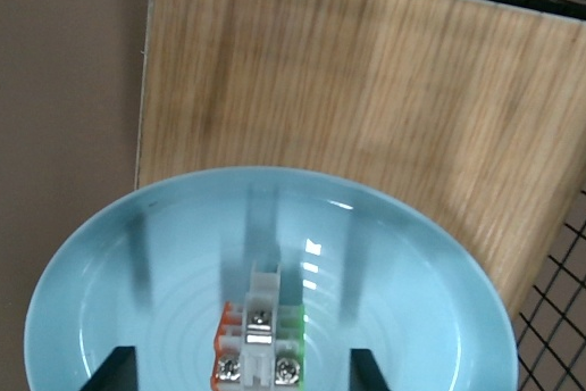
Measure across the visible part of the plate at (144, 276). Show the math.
Real size ≈ 16.9 cm
Edge pixels: (26, 323), (509, 323)
Size in pixels = 509 - 26 = 483 px
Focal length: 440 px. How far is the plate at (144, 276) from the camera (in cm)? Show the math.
Distance = focal length × real size / size in pixels = 440 × 16.9 / 483 = 15.4 cm
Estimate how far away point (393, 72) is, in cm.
14.0
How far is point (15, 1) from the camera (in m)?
0.28
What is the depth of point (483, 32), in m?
0.13
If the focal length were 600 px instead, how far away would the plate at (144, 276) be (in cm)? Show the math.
Distance = focal length × real size / size in pixels = 600 × 16.9 / 483 = 21.0 cm
